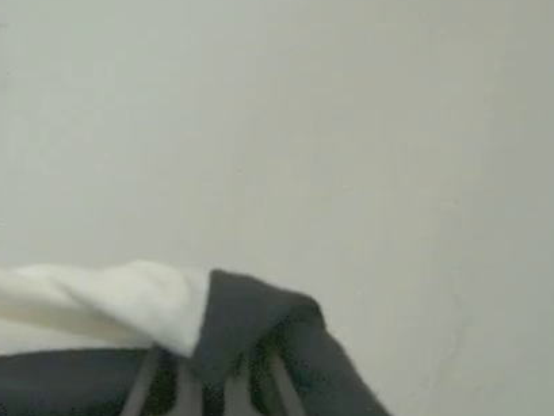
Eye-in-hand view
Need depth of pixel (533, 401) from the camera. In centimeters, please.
Looks like 33.7 cm.
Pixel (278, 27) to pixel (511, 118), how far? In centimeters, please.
About 11.7 cm apart.
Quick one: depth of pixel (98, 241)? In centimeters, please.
It's about 30.6 cm away.
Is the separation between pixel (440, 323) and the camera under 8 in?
No
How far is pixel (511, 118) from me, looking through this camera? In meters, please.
Somewhere near 0.327 m.
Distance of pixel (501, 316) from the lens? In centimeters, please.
Roughly 33.0 cm.
